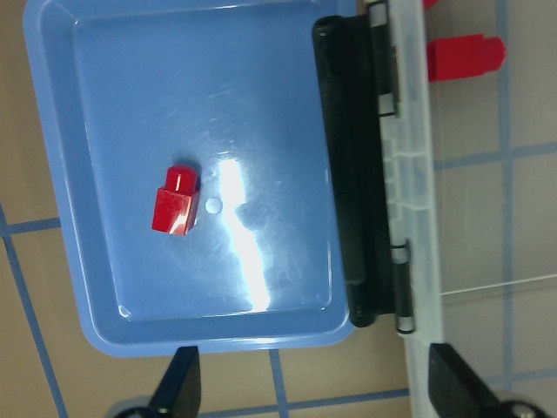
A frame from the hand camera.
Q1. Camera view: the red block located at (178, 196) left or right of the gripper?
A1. left

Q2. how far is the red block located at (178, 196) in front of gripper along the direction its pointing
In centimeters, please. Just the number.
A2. 19.5

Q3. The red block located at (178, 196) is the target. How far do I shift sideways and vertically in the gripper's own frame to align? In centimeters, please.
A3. 10.2 left and 4.8 up

